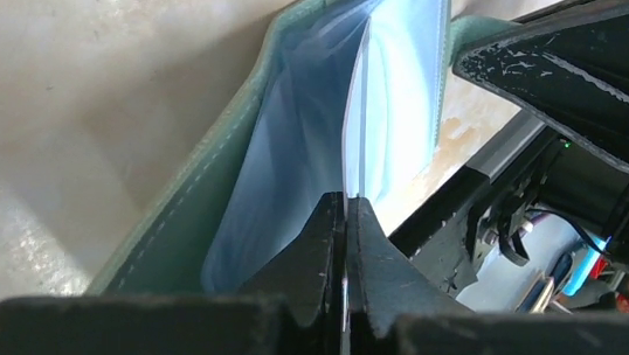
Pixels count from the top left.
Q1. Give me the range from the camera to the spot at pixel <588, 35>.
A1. 0.169 m

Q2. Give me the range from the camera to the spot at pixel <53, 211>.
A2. 0.115 m

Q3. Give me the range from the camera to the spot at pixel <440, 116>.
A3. 0.214 m

